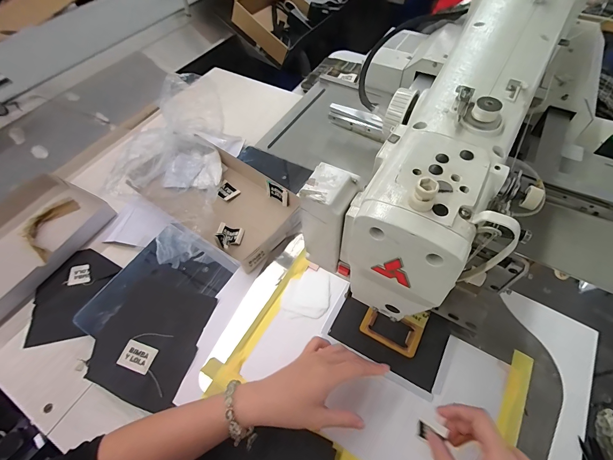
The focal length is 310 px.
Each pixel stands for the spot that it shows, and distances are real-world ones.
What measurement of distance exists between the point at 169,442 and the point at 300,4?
5.205ft

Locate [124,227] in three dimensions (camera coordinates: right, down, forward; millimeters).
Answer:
(-339, -5, 580)

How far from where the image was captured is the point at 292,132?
72.6 centimetres

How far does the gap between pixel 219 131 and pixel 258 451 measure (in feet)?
1.817

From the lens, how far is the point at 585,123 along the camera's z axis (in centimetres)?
61.6

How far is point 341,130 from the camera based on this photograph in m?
0.737

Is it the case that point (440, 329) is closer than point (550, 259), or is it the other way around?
point (440, 329)

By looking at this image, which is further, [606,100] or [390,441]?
[606,100]

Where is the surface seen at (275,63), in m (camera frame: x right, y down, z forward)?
(-0.129, -0.688, 1.286)

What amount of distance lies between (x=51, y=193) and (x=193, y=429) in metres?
0.578

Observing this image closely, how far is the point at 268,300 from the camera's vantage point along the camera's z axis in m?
0.483

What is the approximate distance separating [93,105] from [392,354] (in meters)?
1.065

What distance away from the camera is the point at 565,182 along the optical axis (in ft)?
1.712

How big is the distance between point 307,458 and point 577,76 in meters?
0.828

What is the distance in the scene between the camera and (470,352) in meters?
0.432

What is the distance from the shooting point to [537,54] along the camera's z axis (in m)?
0.389

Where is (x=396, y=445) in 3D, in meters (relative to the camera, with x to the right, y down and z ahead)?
(0.111, 0.268, 0.386)

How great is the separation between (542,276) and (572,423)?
199 millimetres

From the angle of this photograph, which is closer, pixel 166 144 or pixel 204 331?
pixel 204 331

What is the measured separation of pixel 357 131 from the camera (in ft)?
2.199

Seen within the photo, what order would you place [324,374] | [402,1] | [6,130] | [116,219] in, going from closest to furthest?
[324,374] < [116,219] < [6,130] < [402,1]

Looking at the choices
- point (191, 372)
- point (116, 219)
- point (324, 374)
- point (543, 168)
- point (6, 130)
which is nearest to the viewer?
point (324, 374)

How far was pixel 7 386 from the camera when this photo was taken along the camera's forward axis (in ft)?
1.459
